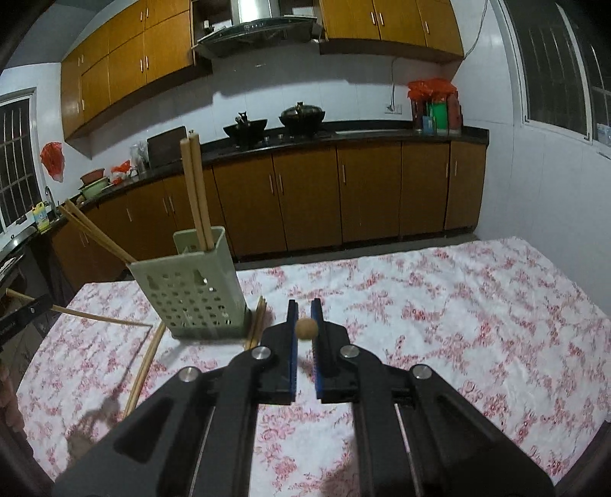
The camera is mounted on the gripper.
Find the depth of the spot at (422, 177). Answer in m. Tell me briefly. The depth is 1.36 meters.
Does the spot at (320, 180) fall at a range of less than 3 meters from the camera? yes
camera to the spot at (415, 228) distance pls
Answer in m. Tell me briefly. The spot at (415, 228) sits about 1.56 meters away.
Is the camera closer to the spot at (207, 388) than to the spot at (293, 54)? yes
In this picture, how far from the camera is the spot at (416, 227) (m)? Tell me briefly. I'd estimate 1.55 meters.
